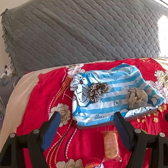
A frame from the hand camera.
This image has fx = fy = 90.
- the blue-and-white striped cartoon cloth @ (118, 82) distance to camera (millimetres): 405
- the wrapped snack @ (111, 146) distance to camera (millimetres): 201
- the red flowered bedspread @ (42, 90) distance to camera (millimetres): 413
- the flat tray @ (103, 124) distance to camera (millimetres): 263
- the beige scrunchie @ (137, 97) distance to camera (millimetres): 283
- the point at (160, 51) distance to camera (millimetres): 572
